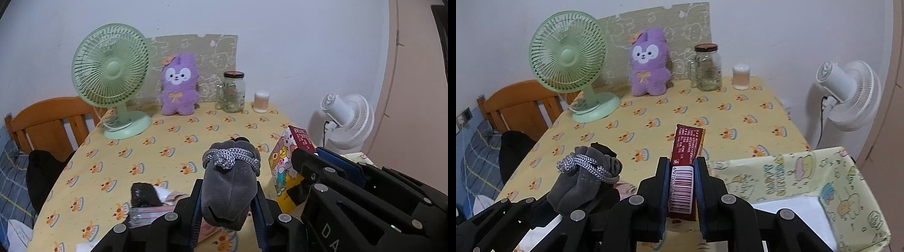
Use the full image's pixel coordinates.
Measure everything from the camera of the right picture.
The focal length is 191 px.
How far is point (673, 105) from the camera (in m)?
0.544
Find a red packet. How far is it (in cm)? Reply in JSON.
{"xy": [685, 171], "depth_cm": 11.2}
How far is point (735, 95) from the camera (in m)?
0.551
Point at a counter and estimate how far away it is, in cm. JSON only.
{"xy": [713, 115], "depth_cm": 47.1}
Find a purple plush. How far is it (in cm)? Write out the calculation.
Position in the image: (648, 63)
Edges: (630, 65), (667, 61)
Size in pixels = sqrt((667 - 630)**2 + (65 - 61)**2) = 37 px
Actual size ~ 12.2 cm
Distance = focal length * actual size / size in pixels = 191 * 12.2 / 37 = 63.0 cm
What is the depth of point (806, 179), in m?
0.203
